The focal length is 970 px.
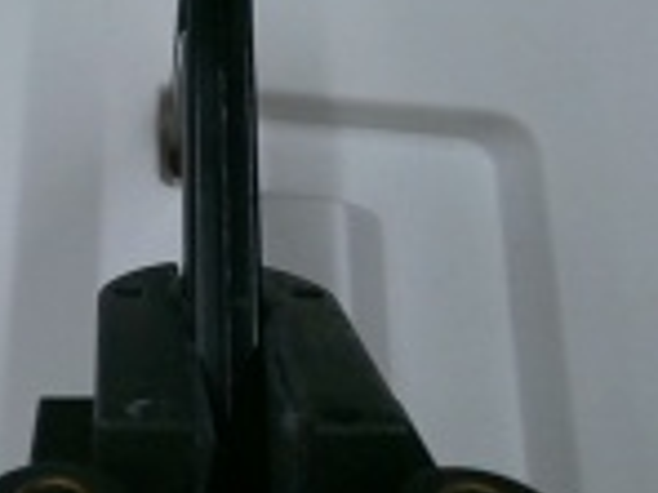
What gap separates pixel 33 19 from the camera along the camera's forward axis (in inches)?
5.97

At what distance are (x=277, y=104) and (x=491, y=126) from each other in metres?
0.037

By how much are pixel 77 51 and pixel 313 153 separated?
0.042m

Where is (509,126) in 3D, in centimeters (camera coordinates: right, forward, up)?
(2.8, 17.1, 2.0)

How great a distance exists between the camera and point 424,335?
0.515 ft

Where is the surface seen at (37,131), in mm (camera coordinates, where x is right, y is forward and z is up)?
(-45, 146, 18)

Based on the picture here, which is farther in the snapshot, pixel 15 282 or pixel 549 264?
pixel 549 264

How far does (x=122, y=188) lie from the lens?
0.467ft

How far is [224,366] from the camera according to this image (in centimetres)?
8.9

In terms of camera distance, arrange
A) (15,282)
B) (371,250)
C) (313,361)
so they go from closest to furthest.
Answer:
1. (313,361)
2. (15,282)
3. (371,250)

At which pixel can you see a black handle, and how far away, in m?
[220,157], 0.095 m

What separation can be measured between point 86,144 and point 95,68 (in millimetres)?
14

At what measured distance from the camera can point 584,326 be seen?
0.534ft

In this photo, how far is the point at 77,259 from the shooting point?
134 mm

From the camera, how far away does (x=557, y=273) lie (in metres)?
0.165

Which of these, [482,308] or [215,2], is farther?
[482,308]

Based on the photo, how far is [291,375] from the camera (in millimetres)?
83
